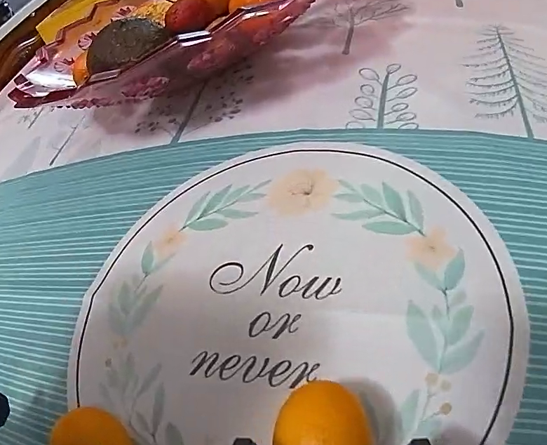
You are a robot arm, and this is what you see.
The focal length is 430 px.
Question: What's the camera depth reading for the point at (392, 293)? Measure in cm. Digits only.
Answer: 16.0

Question: how far away is the point at (67, 185) from the camera in this shot
Measure in cm. Digits only.
Answer: 28.8

Question: From the camera's point of view, is the point at (96, 411) more than 27 cm away? Answer yes or no.
Answer: no

Question: Tell me the distance from the camera to the point at (447, 83). Measure in cm. Digits only.
Answer: 23.8

Question: How distant is the point at (235, 12) from the point at (67, 185)? Measure in cm. Digits only.
Answer: 17.0

